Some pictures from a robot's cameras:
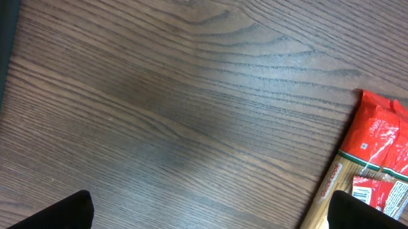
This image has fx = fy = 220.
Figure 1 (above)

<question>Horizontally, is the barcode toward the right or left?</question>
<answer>right</answer>
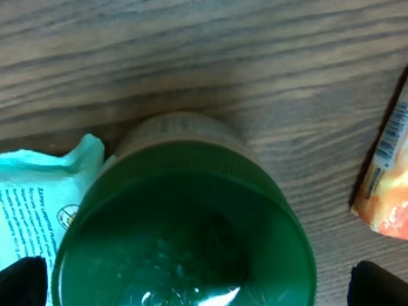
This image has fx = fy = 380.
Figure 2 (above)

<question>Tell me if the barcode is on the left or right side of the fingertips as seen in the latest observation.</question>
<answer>right</answer>
